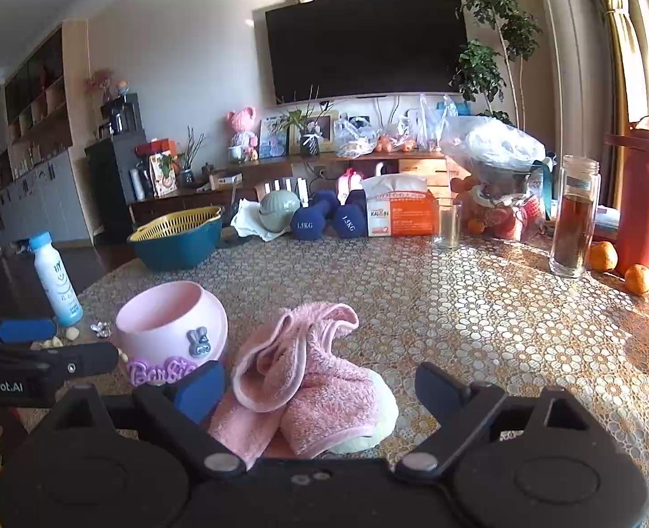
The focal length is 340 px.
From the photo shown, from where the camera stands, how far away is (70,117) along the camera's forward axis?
218.1cm

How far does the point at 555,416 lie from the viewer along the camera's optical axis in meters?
0.068

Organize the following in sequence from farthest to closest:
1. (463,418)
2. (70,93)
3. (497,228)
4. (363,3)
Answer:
(70,93) → (363,3) → (497,228) → (463,418)

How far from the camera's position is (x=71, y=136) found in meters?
2.262

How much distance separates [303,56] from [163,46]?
4.009ft

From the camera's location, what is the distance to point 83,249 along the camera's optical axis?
2575mm

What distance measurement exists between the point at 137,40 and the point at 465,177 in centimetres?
285.4

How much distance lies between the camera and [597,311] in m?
0.321

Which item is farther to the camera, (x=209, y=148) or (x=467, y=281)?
(x=209, y=148)

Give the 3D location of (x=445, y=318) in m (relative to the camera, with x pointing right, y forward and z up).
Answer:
(0.137, 0.359, -0.060)

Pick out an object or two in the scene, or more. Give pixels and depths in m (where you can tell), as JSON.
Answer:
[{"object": "fluffy terry cloth", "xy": [301, 385], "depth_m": 0.226}, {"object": "glossy lace-patterned table cover", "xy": [486, 304]}]

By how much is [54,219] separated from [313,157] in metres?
2.878

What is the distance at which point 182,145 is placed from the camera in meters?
2.329

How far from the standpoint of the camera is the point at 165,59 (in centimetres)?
204.4

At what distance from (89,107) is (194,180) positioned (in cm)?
146.5

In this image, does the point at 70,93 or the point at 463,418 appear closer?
the point at 463,418

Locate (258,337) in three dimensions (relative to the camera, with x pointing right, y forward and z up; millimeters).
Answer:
(-52, 253, -56)

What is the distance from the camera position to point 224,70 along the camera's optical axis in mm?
2009
